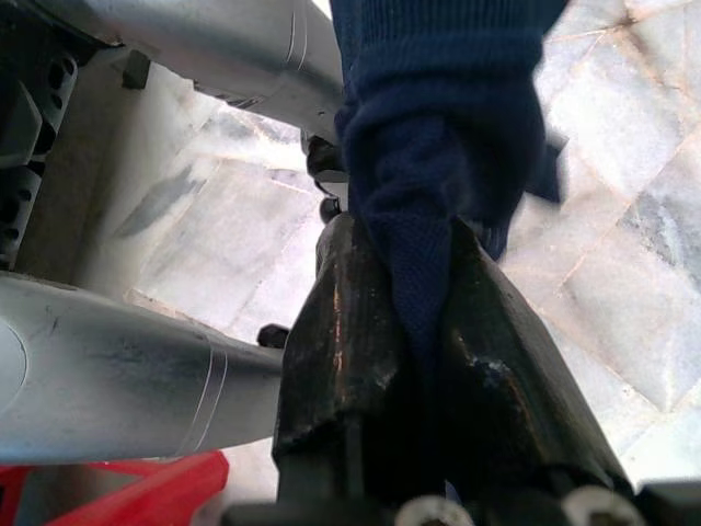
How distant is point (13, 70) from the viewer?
22.8 centimetres

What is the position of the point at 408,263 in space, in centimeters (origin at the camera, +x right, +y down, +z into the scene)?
(0.8, 0.1, 6.1)

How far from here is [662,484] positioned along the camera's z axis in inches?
2.56

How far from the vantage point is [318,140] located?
0.45 m

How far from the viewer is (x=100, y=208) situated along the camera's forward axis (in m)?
0.94

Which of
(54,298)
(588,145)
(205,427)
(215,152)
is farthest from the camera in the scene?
(215,152)

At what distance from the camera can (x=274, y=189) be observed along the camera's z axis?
2.873 feet

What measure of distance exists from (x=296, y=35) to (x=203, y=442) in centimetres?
28.8

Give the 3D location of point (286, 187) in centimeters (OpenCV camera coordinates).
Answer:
(-12.5, -13.9, 87.1)

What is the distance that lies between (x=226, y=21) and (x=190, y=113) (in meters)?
0.75

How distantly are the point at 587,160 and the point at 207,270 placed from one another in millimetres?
738

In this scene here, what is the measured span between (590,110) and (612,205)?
185 mm

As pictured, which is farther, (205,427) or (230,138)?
(230,138)

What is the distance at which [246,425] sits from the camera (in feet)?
1.06

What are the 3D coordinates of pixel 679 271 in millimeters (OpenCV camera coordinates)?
(543, 21, 719)

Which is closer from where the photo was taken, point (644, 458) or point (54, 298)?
point (54, 298)

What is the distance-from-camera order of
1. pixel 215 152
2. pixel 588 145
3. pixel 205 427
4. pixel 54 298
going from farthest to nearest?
pixel 215 152 > pixel 588 145 > pixel 205 427 > pixel 54 298

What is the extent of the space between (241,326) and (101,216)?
40.6cm

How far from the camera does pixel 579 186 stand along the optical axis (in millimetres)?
776

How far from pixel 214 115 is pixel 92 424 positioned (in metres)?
0.83

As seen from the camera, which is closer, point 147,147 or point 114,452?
point 114,452

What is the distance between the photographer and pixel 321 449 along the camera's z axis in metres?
0.07

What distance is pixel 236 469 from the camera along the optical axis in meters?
0.80
